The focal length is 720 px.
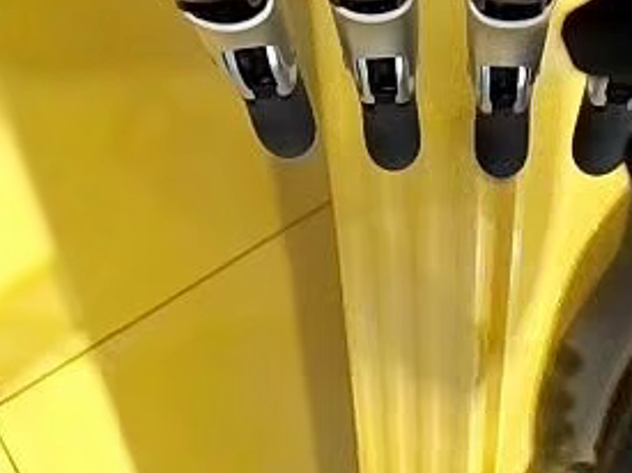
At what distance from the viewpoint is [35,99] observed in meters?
0.443

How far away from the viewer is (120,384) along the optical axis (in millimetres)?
526

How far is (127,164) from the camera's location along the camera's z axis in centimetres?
49.7

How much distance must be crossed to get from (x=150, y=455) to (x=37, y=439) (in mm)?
101

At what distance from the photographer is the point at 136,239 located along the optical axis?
513 mm

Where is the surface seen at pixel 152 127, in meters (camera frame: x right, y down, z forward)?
(-0.104, -0.070, 0.506)

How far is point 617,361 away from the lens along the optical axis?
235 mm

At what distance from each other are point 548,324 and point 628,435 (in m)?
0.068

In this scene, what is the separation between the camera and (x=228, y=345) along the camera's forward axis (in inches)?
23.94

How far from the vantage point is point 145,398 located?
548 mm

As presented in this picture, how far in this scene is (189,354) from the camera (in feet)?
1.886

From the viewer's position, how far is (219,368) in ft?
1.986

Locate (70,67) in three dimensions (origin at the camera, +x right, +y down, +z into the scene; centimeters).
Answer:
(-13.8, -9.5, 45.5)

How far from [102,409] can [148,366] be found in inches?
1.73

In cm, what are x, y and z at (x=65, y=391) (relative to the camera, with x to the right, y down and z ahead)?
(-16.0, 10.2, 49.2)
